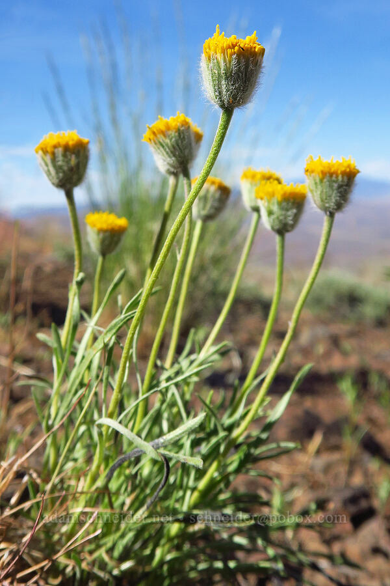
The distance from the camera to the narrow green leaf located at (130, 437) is 0.142 m.
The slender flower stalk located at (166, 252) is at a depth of 0.139 m.
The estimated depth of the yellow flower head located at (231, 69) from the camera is 0.137 m.
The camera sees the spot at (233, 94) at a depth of 0.137 m.
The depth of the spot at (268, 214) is 0.174 m.
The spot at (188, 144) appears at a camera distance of 0.172 m.
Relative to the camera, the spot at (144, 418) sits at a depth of 0.176 m.
